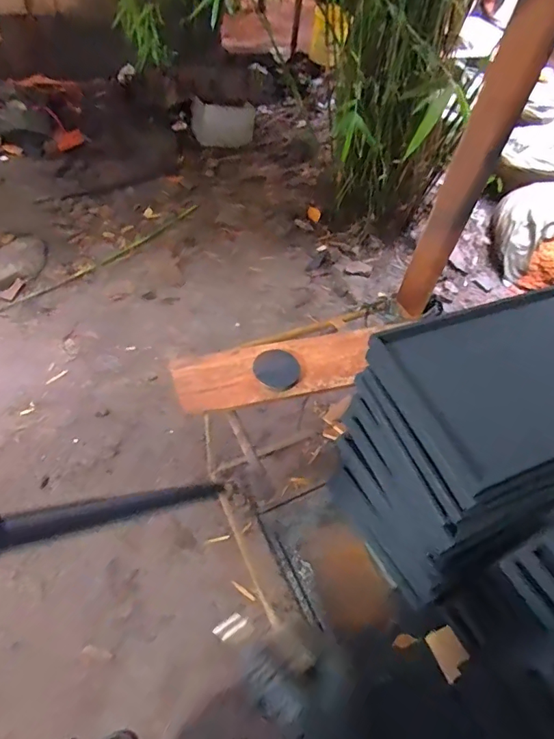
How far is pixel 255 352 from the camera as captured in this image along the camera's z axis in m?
1.047

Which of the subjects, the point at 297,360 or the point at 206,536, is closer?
the point at 297,360

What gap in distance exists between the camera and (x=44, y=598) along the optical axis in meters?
1.417

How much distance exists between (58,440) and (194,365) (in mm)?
1138

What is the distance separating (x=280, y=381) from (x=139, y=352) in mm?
1255

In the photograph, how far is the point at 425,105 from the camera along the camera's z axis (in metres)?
2.370

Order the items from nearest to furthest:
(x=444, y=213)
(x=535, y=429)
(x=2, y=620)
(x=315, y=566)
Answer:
(x=535, y=429)
(x=315, y=566)
(x=444, y=213)
(x=2, y=620)

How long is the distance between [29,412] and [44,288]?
0.862m

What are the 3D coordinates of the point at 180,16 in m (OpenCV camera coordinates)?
(-0.422, -1.537, 1.939)

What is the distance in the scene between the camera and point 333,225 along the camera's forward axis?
9.145 feet

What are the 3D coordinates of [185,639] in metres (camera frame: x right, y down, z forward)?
(-0.287, 0.847, 1.396)

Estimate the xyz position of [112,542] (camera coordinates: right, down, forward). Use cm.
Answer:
(-55.7, 58.5, 150.6)

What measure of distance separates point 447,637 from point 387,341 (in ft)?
1.510

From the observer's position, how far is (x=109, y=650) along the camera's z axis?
1.395 metres

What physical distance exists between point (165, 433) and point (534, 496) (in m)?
1.487

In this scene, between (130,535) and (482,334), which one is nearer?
(482,334)

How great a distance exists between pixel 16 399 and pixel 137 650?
1.145 meters

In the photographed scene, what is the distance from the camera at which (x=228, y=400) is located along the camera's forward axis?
1.049 meters

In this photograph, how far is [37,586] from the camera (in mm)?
1430

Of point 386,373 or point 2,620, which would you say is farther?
point 2,620

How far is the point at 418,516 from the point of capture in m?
0.628

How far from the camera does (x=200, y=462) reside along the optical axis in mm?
1813

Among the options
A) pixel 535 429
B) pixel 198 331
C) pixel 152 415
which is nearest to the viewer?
pixel 535 429
